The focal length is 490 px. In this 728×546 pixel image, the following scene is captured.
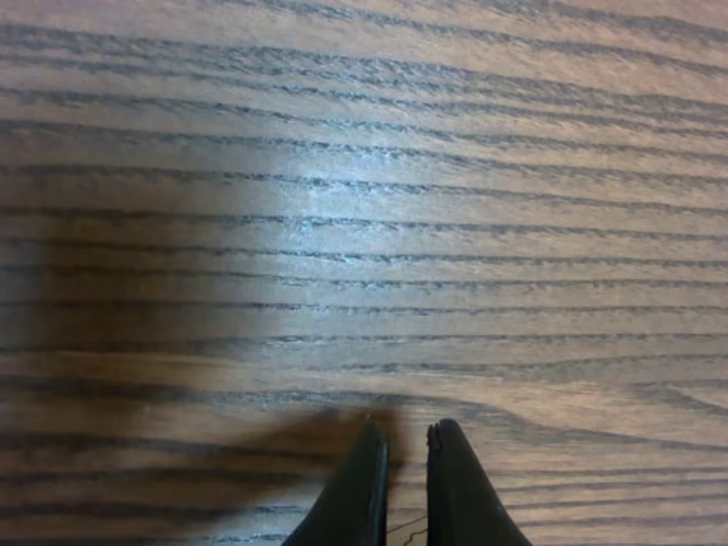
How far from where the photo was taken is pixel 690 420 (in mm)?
136

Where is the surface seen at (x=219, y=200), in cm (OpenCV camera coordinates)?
(-2.7, -1.4, 9.6)

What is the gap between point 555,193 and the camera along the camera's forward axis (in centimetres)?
11.9

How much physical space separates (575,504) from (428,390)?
55 millimetres

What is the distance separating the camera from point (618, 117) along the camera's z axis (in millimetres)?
124

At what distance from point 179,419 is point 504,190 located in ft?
0.279

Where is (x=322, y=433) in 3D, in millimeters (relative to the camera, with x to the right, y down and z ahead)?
(-9, 33, 104)

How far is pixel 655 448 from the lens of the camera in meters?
0.132

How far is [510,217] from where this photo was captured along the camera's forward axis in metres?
0.115

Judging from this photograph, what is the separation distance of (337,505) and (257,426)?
40 mm

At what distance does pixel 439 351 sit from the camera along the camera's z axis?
0.111 metres

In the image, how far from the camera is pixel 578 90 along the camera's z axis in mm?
120

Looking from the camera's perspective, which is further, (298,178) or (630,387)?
(630,387)

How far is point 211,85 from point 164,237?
30 millimetres

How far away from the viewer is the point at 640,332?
0.423 feet

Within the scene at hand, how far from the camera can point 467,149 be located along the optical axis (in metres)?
0.111

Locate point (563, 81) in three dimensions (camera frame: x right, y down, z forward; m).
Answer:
(0.050, -0.048, 0.119)

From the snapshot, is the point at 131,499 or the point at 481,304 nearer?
the point at 131,499

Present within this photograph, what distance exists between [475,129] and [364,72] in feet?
0.093
